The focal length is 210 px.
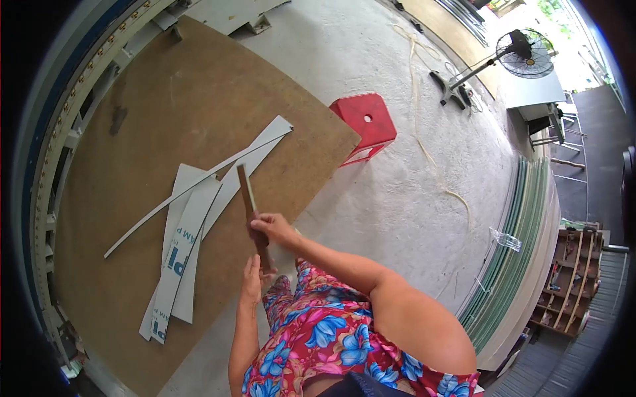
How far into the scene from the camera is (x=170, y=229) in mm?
522

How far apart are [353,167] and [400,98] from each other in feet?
2.18

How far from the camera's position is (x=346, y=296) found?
1.357ft

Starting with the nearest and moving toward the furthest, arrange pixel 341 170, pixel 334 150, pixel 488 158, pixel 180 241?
pixel 180 241 → pixel 334 150 → pixel 341 170 → pixel 488 158

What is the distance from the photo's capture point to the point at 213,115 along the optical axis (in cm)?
58.1

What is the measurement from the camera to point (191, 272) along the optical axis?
54.8 cm

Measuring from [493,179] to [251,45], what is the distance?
91.74 inches

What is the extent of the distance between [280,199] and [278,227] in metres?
0.22

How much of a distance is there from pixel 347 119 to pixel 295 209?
452 mm

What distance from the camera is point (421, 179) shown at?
1357mm

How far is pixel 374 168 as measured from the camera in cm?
127.3

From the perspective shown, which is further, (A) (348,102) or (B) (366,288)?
(A) (348,102)

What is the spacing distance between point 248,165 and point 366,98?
0.59 metres

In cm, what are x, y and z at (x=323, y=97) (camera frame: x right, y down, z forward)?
(-0.6, -66.8, 123.0)

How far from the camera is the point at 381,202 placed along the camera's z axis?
1303 millimetres

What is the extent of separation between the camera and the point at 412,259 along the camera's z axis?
131.5cm

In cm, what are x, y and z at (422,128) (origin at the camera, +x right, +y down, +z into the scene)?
(73.7, -53.5, 135.1)

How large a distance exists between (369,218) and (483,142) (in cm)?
139.5

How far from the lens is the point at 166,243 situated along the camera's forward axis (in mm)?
515

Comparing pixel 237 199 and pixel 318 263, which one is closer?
pixel 318 263

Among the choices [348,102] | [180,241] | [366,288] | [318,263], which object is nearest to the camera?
[366,288]

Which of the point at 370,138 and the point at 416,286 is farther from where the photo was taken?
the point at 416,286

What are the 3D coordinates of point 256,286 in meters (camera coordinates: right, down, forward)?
(-0.147, 0.188, 0.398)
